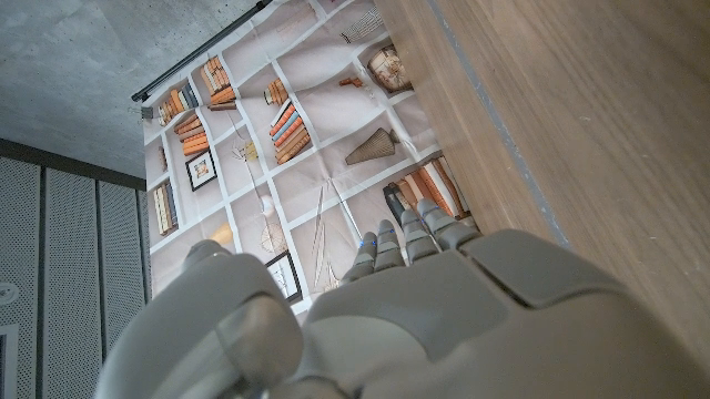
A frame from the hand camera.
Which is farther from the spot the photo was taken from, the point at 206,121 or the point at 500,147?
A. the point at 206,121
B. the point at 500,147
A.
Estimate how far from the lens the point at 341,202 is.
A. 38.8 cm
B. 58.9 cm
B.
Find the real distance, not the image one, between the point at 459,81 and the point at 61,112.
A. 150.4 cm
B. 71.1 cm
A.
